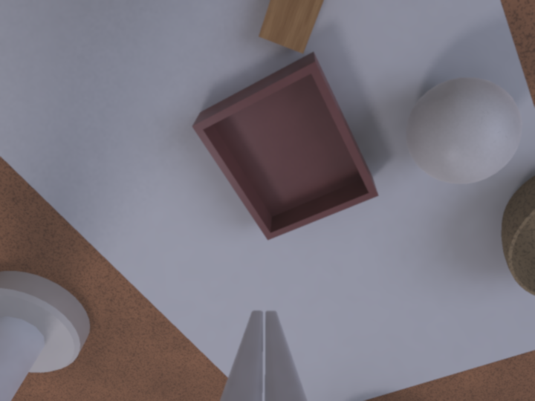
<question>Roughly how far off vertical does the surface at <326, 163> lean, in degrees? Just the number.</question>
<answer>90</answer>
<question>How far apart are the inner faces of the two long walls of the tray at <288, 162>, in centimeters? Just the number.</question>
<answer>6.0</answer>
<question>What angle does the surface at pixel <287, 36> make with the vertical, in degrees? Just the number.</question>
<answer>90</answer>
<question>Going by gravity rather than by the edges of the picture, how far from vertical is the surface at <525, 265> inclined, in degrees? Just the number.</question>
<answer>20</answer>
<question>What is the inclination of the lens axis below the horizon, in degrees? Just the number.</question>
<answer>58</answer>
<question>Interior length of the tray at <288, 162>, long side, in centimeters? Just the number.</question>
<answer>7.2</answer>
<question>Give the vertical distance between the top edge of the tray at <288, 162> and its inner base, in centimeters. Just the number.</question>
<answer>1.7</answer>
